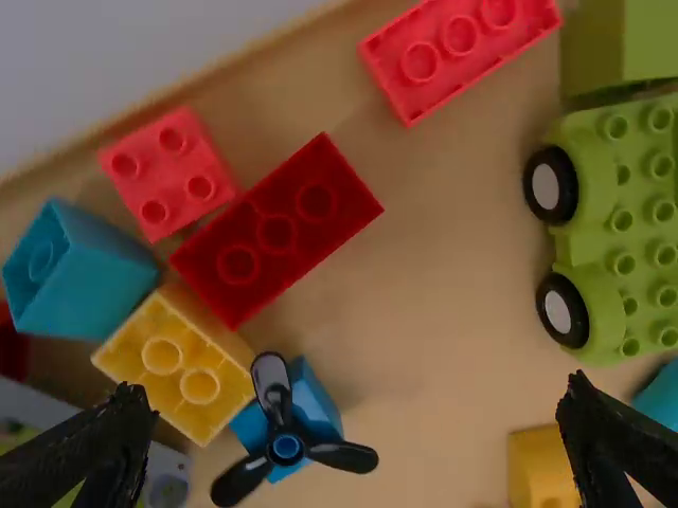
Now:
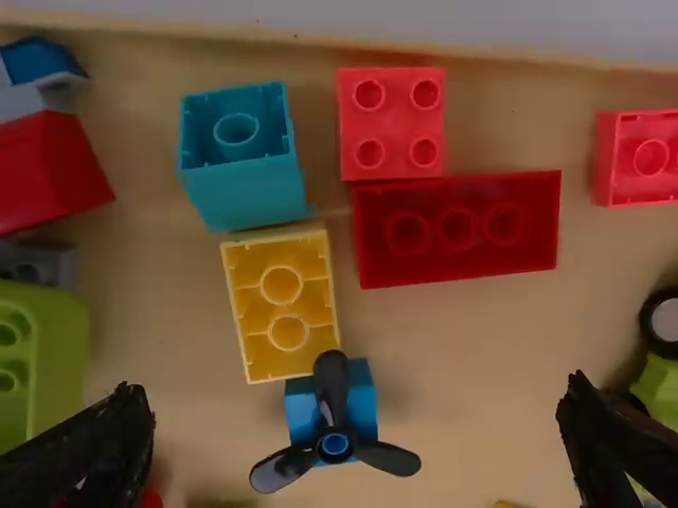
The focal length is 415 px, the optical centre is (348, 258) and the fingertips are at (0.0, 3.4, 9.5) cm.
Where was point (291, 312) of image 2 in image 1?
[189, 369]
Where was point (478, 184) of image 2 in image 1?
[268, 185]
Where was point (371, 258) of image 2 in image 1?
[220, 302]
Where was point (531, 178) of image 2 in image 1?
[306, 152]
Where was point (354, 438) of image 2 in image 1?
[305, 439]
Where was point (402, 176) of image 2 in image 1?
[193, 217]
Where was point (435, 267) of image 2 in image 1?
[281, 273]
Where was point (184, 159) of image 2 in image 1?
[15, 313]
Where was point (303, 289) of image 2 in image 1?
[182, 347]
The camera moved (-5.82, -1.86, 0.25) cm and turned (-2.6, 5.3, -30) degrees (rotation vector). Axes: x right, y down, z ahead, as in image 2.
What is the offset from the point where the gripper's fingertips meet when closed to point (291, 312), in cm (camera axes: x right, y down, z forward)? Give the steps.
In image 1: (189, 369)
Lens distortion: small
Without the rotation = (189, 369) rotated by (2.6, -5.3, 30) degrees = (115, 247)
Shift in x = 115 - 291 = -176 px
Pixels from centre = 115 - 348 = -233 px
Depth = (focal length × move right - pixels from centre × move ahead) / shift = (415 × (-5.82) - (-233) × 0.25) / (-176) = (-2415.3 - (-58.25)) / (-176) = -2357.05 / (-176) = 13.4 cm
Right of the camera = (x - centre x) × depth / focal length = (291 - 348) × 13.4 / 415 = -1.8 cm
Down from the camera = (y - centre y) × depth / focal length = (312 - 258) × 13.4 / 415 = 1.7 cm
Offset = (right, down, depth) - fingertips = (-1.8, 1.7, 13.4) - (0.0, 3.4, 9.5) = (-1.8, -1.7, 3.9) cm
Is that point where the fingertips would close? no
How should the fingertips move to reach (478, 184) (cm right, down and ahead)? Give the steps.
In image 1: (268, 185)
Lens distortion: small
Without the rotation = (268, 185) rotated by (2.6, -5.3, 30) degrees = (282, 124)
Shift in x = 282 - 478 = -196 px
Pixels from centre = 282 - 348 = -66 px
Depth = (focal length × move right - pixels from centre × move ahead) / shift = (415 × (-5.82) - (-66) × 0.25) / (-196) = (-2415.3 - (-16.5)) / (-196) = -2398.8 / (-196) = 12.2 cm
Right of the camera = (x - centre x) × depth / focal length = (478 - 348) × 12.2 / 415 = 3.8 cm
Down from the camera = (y - centre y) × depth / focal length = (184 - 258) × 12.2 / 415 = -2.2 cm
Offset = (right, down, depth) - fingertips = (3.8, -2.2, 12.2) - (0.0, 3.4, 9.5) = (3.8, -5.6, 2.7) cm
Is that point where the fingertips would close? no
